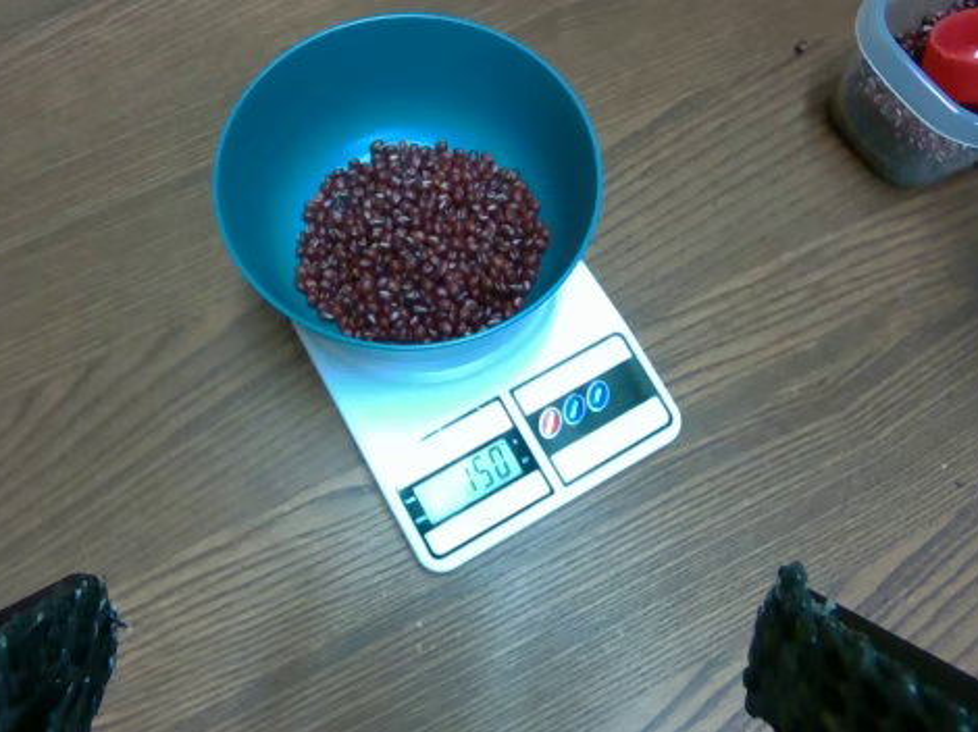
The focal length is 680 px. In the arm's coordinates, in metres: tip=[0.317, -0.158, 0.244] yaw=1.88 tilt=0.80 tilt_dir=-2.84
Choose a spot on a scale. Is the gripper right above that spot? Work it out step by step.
Scale: pixel (596, 435)
Going straight down, the gripper lands at: (437, 617)
Gap right in the picture ~ 0.078 m
Gap up in the picture ~ 0.087 m
Picture right, in the arm's axes = (cos(yaw), sin(yaw)) = (cos(1.88), sin(1.88)) = (-0.304, 0.953)
Picture up, in the arm's axes = (-sin(yaw), cos(yaw)) = (-0.953, -0.304)
Move = gap right * picture right + gap up * picture up = 0.078 * (-0.304, 0.953) + 0.087 * (-0.953, -0.304) = (-0.107, 0.048) m
Target = tip + move = (0.317, -0.158) + (-0.107, 0.048) = (0.210, -0.110) m
Length of the move = sqrt((-0.107)**2 + 0.048**2) = 0.117 m
Lined up (within 0.02 m)? 0.117 >= 0.02, so no
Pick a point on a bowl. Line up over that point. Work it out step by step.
Bowl: pixel (252, 144)
Going straight down, the gripper lands at: (437, 617)
Gap right in the picture ~ -0.089 m
Gap up in the picture ~ 0.204 m
Picture right, in the arm's axes = (cos(yaw), sin(yaw)) = (cos(1.88), sin(1.88)) = (-0.304, 0.953)
Picture up, in the arm's axes = (-sin(yaw), cos(yaw)) = (-0.953, -0.304)
Move = gap right * picture right + gap up * picture up = -0.089 * (-0.304, 0.953) + 0.204 * (-0.953, -0.304) = (-0.167, -0.147) m
Target = tip + move = (0.317, -0.158) + (-0.167, -0.147) = (0.150, -0.305) m
Length of the move = sqrt((-0.167)**2 + (-0.147)**2) = 0.222 m
Lined up before moving (within 0.02 m)? 0.222 >= 0.02, so no
